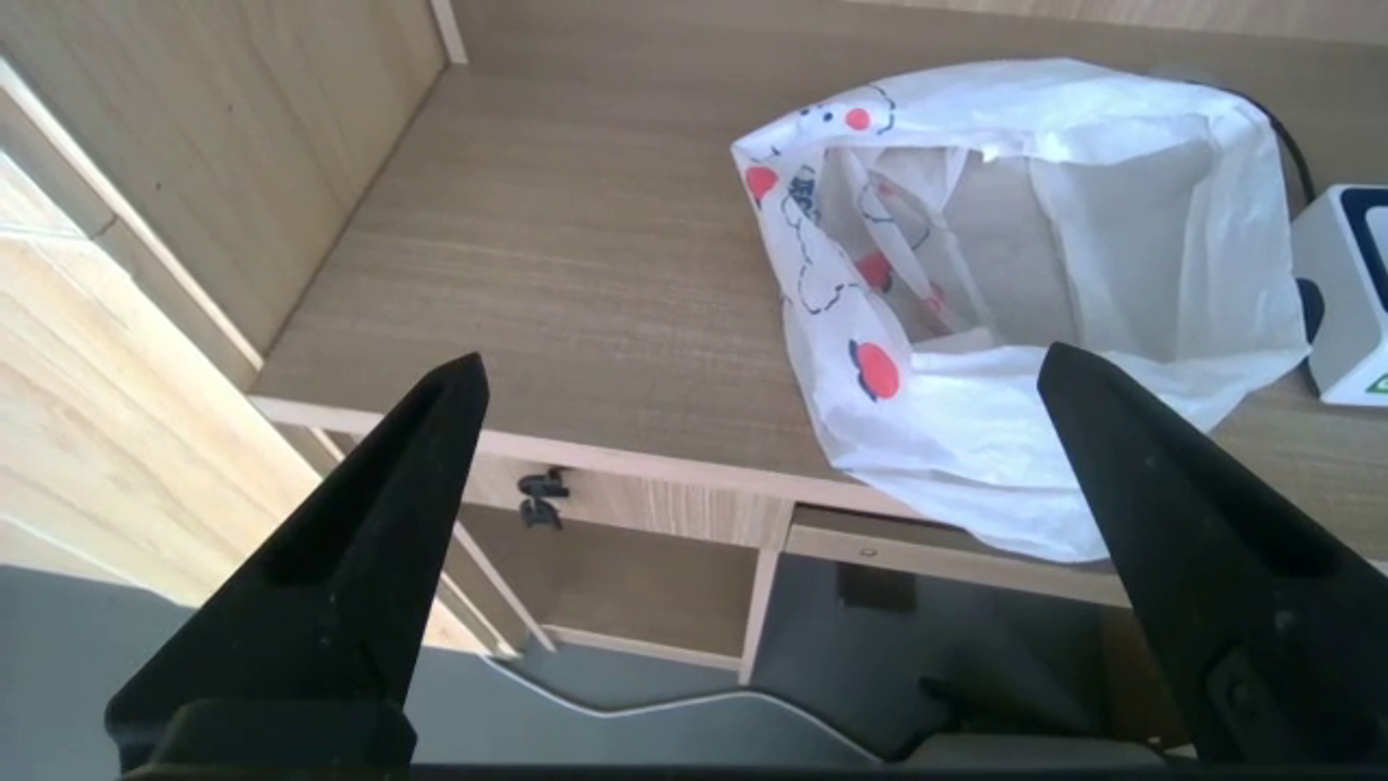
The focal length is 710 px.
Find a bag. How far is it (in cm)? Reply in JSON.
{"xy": [1013, 207], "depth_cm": 48.1}
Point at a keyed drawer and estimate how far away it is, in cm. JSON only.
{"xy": [634, 502], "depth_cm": 48.1}
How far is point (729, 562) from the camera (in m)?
0.964
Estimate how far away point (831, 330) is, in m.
0.336
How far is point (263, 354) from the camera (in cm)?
42.4
